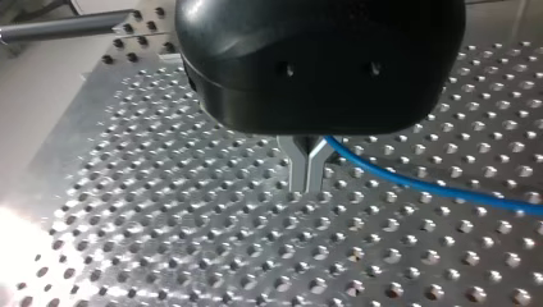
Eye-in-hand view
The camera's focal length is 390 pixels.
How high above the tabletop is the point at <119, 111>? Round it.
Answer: Roughly 0 in.
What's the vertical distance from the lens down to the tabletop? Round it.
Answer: Roughly 8 in.
